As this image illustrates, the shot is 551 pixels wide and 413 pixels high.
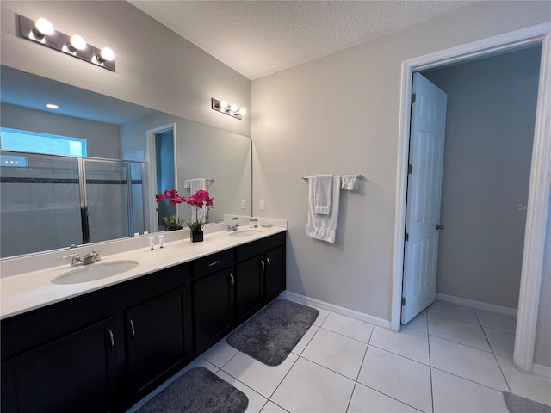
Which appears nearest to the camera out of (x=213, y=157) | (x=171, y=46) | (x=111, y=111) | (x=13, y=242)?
(x=13, y=242)

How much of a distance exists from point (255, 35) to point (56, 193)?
6.48 ft

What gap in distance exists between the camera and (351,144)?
7.29ft

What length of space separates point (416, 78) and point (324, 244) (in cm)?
176

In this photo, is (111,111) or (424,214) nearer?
(111,111)

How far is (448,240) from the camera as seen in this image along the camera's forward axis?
261 cm

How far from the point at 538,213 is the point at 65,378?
2.91m

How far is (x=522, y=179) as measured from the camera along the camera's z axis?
7.27 feet

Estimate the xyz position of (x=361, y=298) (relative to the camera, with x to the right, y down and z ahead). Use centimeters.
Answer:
(87, 93, 229)

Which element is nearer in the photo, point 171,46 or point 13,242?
point 13,242

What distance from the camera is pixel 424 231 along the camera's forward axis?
2273mm

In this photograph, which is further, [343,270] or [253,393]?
[343,270]

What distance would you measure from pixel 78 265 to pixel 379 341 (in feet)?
7.78

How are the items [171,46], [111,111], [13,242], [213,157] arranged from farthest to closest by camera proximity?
1. [213,157]
2. [171,46]
3. [111,111]
4. [13,242]

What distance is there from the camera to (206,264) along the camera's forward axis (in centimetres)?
172

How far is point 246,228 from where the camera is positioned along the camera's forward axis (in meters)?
2.76

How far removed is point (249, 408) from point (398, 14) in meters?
2.99

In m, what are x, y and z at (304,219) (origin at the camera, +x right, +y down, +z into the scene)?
(0.33, 0.15, 2.58)

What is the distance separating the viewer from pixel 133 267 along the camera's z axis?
1.54m

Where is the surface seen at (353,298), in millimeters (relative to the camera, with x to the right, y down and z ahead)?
(806, 958, 2330)

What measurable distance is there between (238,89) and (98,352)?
8.85 feet

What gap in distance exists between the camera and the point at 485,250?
2430mm

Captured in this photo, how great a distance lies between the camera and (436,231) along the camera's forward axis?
2.49m
